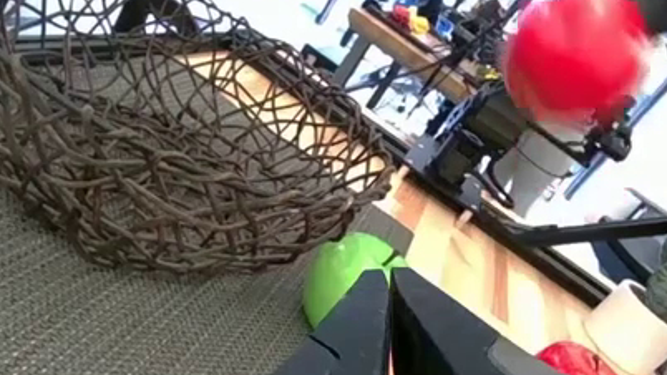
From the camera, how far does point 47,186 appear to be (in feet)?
0.915

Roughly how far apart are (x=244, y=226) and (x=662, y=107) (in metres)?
4.145

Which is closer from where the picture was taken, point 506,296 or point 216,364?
point 216,364

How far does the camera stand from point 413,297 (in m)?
0.090

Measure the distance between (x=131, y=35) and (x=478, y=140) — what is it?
46.2 cm

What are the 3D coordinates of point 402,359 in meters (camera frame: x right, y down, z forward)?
(0.012, 0.029, 0.090)

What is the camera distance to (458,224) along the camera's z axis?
2.340 feet

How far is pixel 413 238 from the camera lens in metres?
0.601

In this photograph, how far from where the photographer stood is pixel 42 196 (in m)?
0.294

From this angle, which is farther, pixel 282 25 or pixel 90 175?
pixel 282 25

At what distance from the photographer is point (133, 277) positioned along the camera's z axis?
1.070ft

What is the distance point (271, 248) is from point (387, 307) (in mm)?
233

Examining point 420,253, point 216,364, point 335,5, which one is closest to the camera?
point 216,364

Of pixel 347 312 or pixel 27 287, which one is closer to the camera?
pixel 347 312

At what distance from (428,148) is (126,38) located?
0.472m

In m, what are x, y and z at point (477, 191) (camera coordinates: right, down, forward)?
(0.212, 0.006, 0.793)

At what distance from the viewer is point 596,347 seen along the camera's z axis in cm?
64.1

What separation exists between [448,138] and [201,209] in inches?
22.12

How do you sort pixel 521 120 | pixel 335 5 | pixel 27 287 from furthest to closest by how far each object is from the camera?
pixel 335 5
pixel 521 120
pixel 27 287

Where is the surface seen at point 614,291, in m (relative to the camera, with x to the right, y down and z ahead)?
(0.358, 0.132, 0.675)

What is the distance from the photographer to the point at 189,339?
31.1cm

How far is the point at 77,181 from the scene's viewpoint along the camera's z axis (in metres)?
0.260

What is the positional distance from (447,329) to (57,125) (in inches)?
8.82
